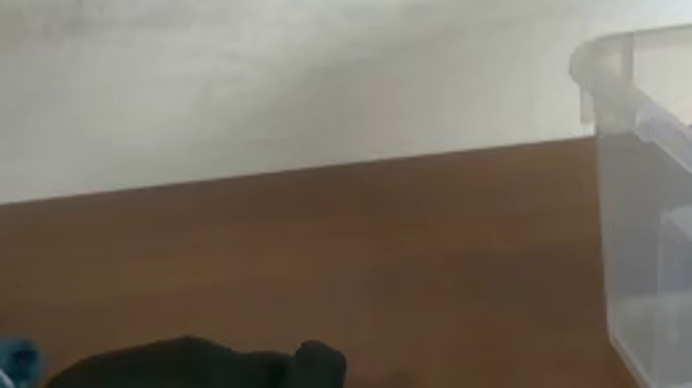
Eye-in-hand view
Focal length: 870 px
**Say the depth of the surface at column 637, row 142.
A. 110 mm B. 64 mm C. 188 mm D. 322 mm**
D.

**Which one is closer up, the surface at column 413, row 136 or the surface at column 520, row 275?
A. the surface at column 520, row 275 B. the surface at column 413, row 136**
A.

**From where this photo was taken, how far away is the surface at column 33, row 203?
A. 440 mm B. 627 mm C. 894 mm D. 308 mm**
B.

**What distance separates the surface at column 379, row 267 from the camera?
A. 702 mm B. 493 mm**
B.

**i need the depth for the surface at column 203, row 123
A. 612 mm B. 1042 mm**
A.

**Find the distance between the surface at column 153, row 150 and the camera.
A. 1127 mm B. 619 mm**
B.

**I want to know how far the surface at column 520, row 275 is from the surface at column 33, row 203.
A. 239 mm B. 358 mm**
B.

